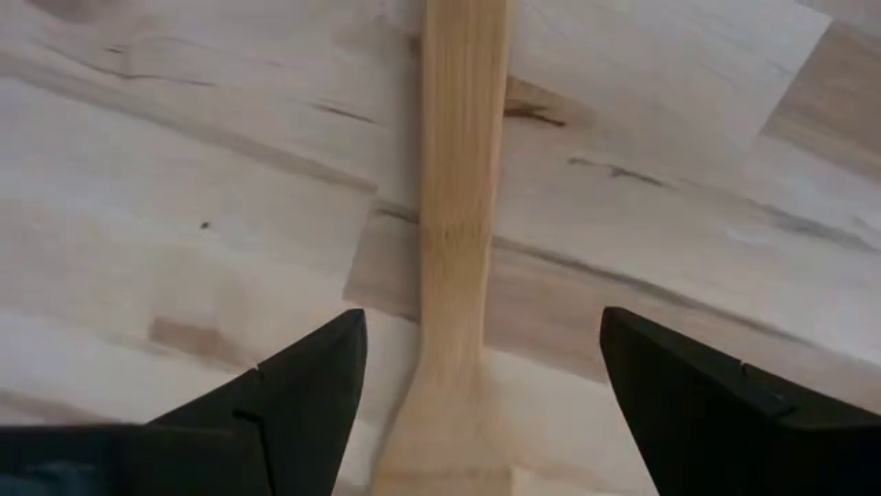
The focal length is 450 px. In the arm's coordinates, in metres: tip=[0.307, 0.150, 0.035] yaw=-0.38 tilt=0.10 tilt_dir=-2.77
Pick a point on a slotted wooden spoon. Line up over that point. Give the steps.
Slotted wooden spoon: pixel (442, 459)
Going straight down, the gripper lands at: (491, 257)
Gap right in the image ≈ -0.015 m
Gap up in the image ≈ -0.089 m
Image right, in the arm's axes = (cos(yaw), sin(yaw)) = (cos(-0.38), sin(-0.38)) = (0.929, -0.371)
Image up, in the arm's axes = (-sin(yaw), cos(yaw)) = (0.371, 0.929)
Move = gap right × image right + gap up × image up = -0.015 × (0.929, -0.371) + (-0.089) × (0.371, 0.929) = (-0.047, -0.077) m
Target = tip + move = (0.307, 0.150) + (-0.047, -0.077) = (0.260, 0.073) m
Distance to move = √((-0.047)² + (-0.077)²) = 0.090 m
Lined up before moving (within 0.02 m)? 0.090 ≥ 0.02, so no
